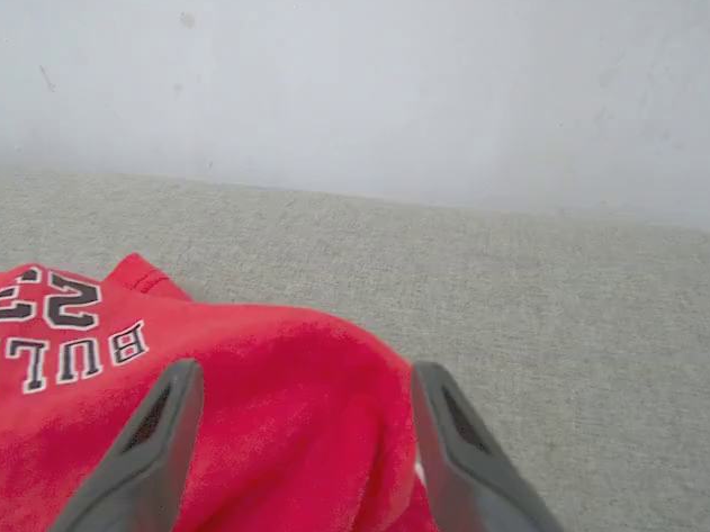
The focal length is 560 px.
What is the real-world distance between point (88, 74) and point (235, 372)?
34.0 centimetres

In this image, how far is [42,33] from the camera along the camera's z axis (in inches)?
14.83

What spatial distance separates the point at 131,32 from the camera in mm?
371

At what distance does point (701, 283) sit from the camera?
0.985ft

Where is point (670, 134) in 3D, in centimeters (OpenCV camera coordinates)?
(20.1, -8.4, 37.6)

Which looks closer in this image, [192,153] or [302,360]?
[302,360]

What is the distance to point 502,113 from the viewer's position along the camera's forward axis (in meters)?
0.379

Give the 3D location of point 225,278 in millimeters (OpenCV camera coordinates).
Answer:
(-63, 6, 264)

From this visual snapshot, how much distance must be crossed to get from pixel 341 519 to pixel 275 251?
0.172 m

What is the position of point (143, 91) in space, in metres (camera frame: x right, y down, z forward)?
(-0.154, -0.126, 0.399)

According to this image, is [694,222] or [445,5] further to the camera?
[694,222]

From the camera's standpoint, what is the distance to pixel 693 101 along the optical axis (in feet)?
1.179

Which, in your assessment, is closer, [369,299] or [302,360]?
[302,360]

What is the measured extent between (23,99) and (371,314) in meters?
0.346

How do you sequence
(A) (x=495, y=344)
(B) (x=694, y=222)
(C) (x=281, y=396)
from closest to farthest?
1. (C) (x=281, y=396)
2. (A) (x=495, y=344)
3. (B) (x=694, y=222)

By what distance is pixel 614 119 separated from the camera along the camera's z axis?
37.4 cm

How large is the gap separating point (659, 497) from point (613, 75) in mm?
257

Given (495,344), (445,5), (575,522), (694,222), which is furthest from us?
(694,222)

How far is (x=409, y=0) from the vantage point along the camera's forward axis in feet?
1.110

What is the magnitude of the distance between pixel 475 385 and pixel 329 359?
9.4cm

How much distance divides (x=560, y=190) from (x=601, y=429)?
0.766ft

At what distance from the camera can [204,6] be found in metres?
0.354

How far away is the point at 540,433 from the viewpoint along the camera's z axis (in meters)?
0.211
